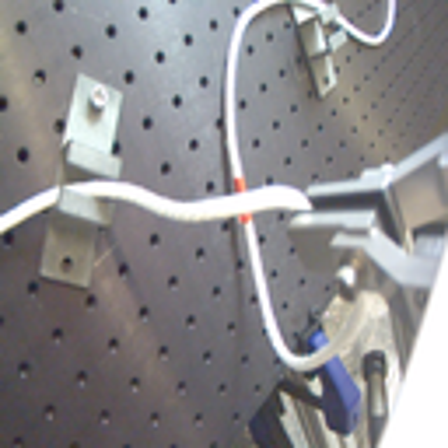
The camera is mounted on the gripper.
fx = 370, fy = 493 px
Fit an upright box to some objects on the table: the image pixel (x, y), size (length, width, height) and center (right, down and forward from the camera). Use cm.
- metal bracket: [68, 250]; [8.8, 3.0, 2.8]; [-7.5, -1.8, 18.7] cm

